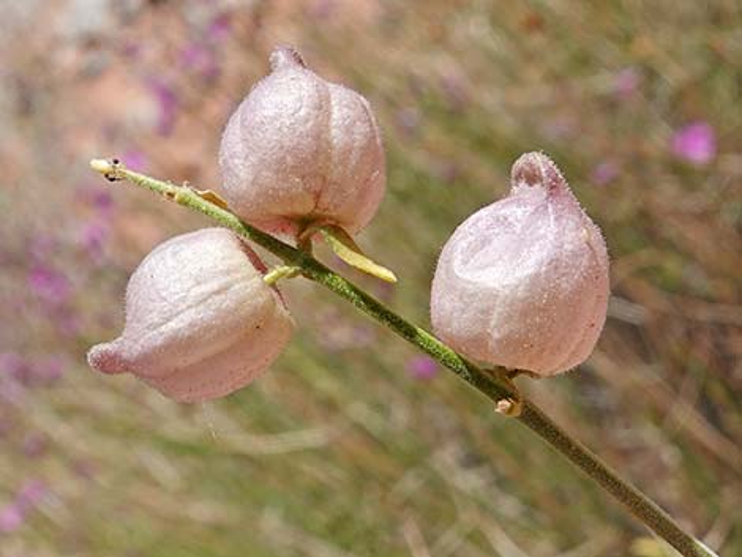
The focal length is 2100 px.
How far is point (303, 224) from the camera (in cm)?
14.7
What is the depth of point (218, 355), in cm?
14.4
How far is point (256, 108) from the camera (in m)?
0.145
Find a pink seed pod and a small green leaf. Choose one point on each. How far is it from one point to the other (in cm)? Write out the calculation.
Pink seed pod: at (524, 276), depth ~ 13.8 cm
Small green leaf: at (354, 253), depth ~ 14.3 cm
Gap in the image plane ~ 1.1 cm
Depth gap = 14.3 - 13.8 = 0.5 cm
Straight-line distance = sqrt(gap in the image plane**2 + depth gap**2) = sqrt(1.1**2 + 0.5**2) = 1.2 cm
